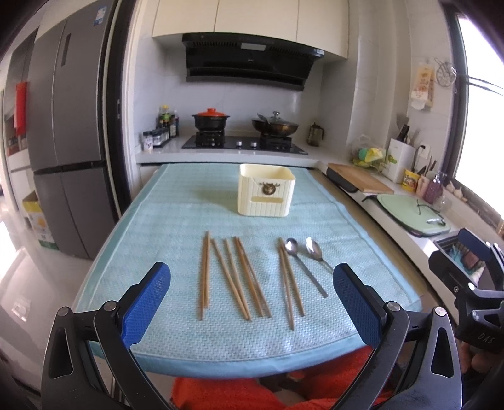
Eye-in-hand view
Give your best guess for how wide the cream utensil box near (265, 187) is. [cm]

Just about 15.5 cm.

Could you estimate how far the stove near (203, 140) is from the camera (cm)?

I'd estimate 111.8 cm.

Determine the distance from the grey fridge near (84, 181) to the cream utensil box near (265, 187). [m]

They're about 1.057 m apart.

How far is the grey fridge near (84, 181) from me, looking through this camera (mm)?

It's 825 mm away.

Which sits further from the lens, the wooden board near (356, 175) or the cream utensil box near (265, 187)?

The wooden board is farther.

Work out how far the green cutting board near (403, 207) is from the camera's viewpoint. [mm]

About 578 mm.

